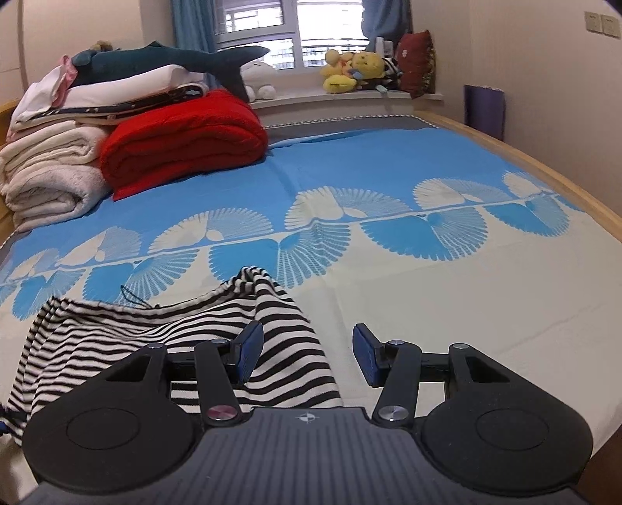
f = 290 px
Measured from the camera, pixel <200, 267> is 19.7 inches away.
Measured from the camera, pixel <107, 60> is 28.6 inches away.
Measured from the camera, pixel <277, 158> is 36.4 inches away.
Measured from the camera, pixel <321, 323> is 14.5 inches away.
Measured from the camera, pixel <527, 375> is 10.2 inches away.
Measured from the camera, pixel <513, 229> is 19.4 inches away.
